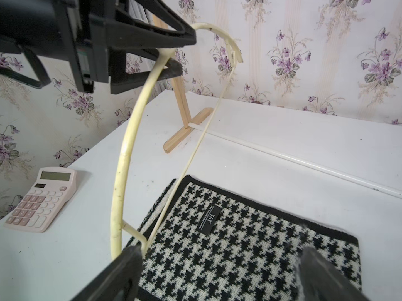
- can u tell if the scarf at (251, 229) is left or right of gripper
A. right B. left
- A
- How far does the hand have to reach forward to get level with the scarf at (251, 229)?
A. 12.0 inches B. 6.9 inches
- B
